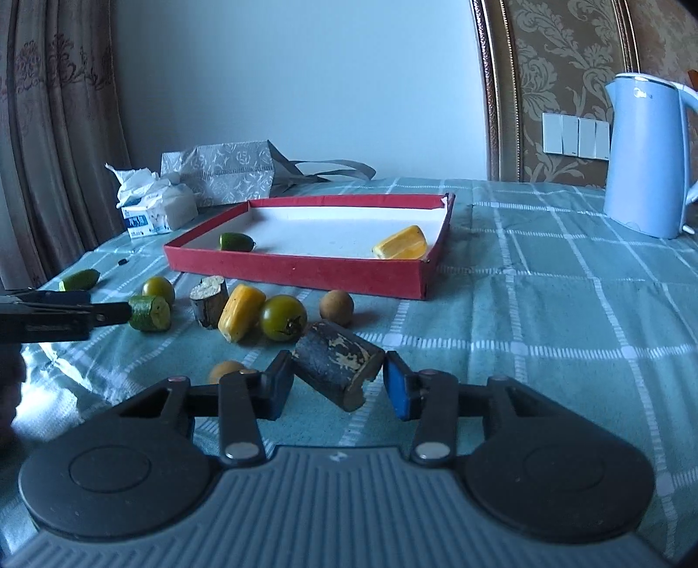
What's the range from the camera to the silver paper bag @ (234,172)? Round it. 24 in
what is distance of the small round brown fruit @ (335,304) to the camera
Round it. 9 in
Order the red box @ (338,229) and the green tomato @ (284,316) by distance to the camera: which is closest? the green tomato
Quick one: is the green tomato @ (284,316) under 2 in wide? yes
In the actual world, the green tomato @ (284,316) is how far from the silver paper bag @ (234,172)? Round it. 19 in
